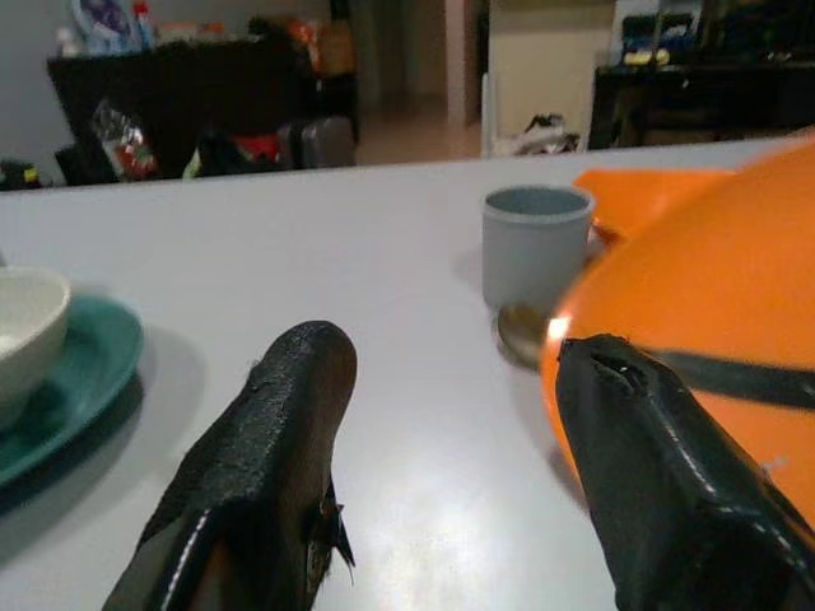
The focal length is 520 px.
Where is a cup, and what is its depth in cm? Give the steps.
Location: (536, 223)
Edges: (483, 242), (584, 254)
Span in the image = sqrt((584 - 483)**2 + (254 - 242)**2) = 102 px
Actual span ~ 7.6 cm
Distance = focal length * actual span / span in the image = 520 * 7.6 / 102 = 38.7 cm
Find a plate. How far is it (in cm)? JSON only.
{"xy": [97, 362], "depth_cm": 33.9}
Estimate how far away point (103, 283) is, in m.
0.495
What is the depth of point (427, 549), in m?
0.232
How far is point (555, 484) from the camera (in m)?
0.258
